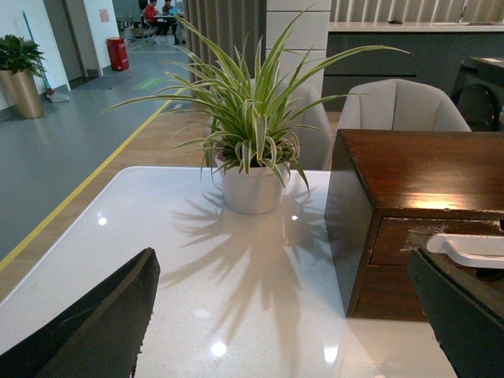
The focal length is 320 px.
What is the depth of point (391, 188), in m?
0.41
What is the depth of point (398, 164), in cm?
47.1
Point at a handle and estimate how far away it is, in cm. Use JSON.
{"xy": [468, 249], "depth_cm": 36.5}
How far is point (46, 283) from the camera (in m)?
0.55
